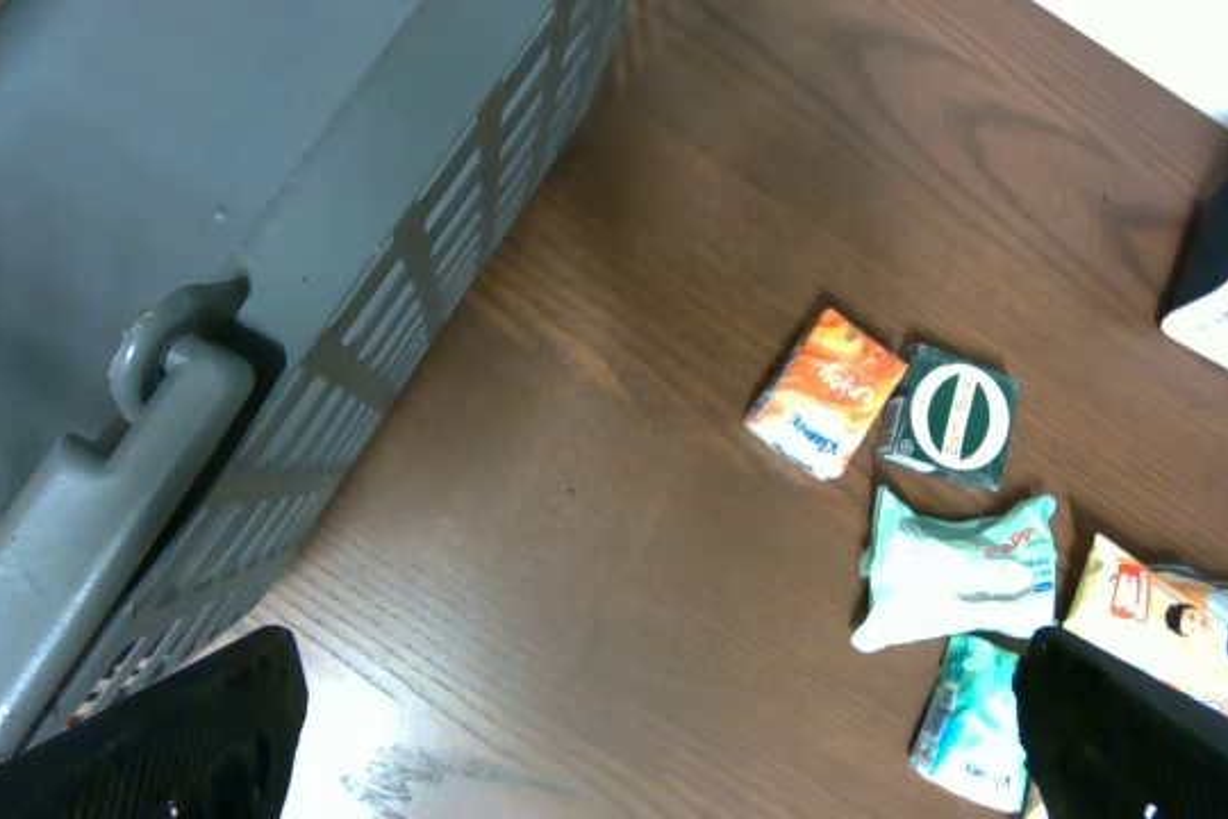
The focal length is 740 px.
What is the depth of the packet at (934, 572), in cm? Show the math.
Physical span: about 9.8 cm
Edge pixels: (862, 569), (1052, 579)
Apparent span = sqrt((1052 - 862)^2 + (579 - 569)^2) = 190 px
Depth = focal length * physical span / apparent span = 740 * 9.8 / 190 = 38.2 cm
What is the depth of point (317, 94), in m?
0.360
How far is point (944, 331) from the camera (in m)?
0.419
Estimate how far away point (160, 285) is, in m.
0.337
